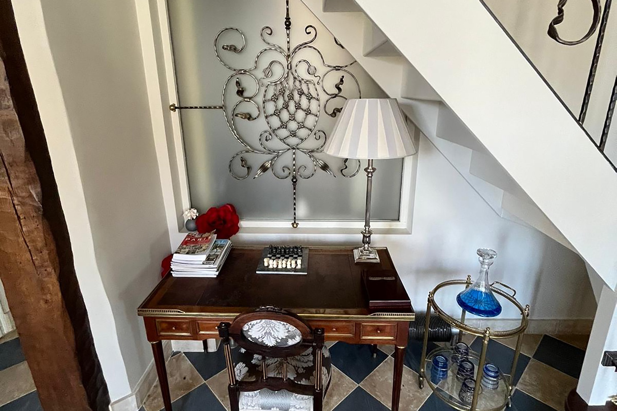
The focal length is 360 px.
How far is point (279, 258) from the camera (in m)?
1.77
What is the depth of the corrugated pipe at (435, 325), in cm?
214.5
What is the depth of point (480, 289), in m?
1.68
